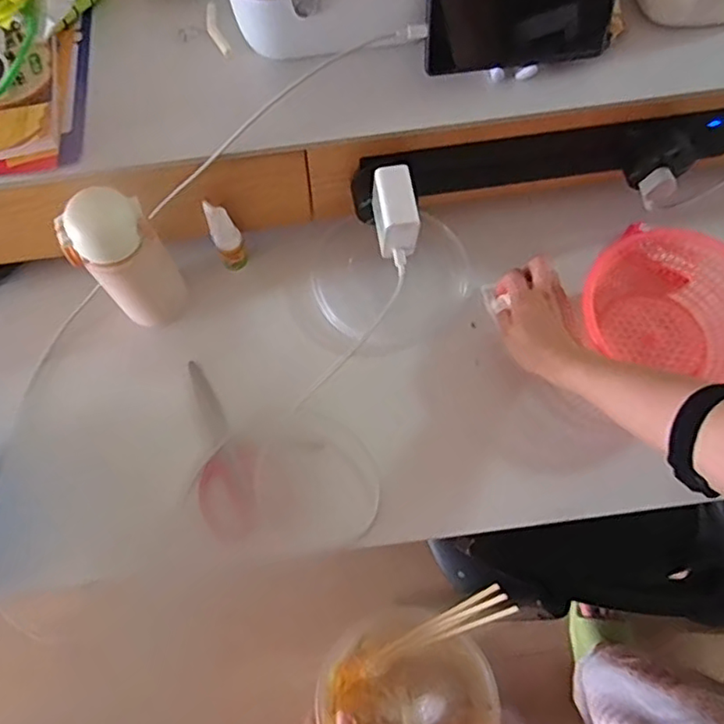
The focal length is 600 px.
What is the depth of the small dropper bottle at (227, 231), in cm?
65.4
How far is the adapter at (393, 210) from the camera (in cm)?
55.7
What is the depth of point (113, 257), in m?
0.559
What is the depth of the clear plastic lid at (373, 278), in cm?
67.7
